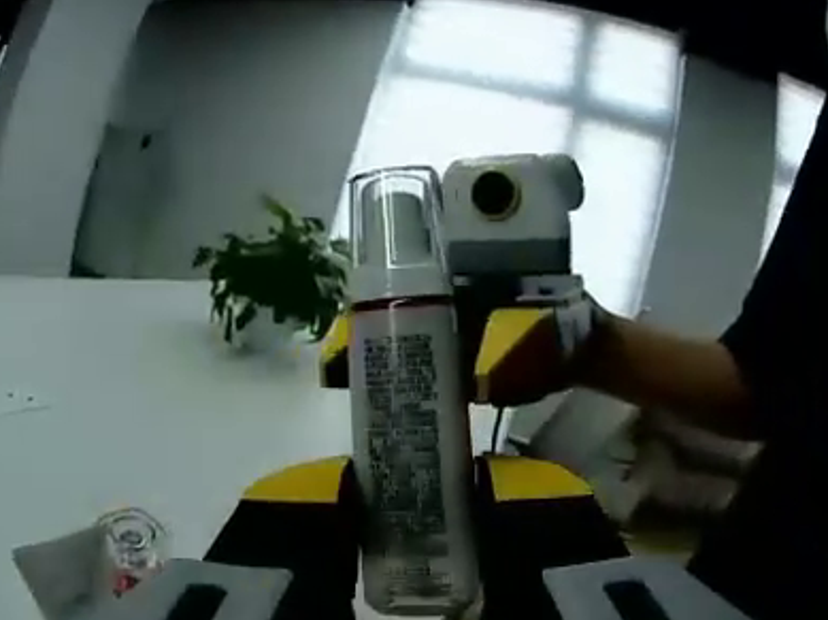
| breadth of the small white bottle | 2.7 centimetres. |
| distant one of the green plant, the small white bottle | The green plant. |
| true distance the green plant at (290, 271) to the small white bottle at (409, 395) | 91.9 centimetres. |
